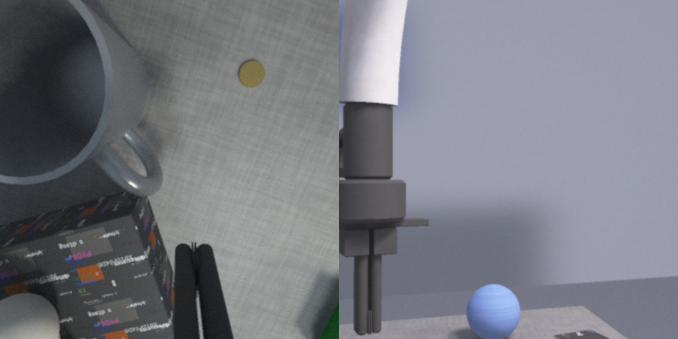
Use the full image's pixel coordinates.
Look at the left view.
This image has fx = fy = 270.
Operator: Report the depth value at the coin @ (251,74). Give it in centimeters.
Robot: The depth is 18.8 cm.
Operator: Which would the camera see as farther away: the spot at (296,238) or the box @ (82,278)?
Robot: Farther: the spot at (296,238)
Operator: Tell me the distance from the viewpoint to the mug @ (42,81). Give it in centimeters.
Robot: Depth: 18.9 cm.
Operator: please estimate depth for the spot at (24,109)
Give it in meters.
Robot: Around 0.166 m.
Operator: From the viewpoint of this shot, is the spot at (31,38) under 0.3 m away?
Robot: Yes
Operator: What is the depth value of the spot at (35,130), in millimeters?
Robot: Depth: 164 mm.
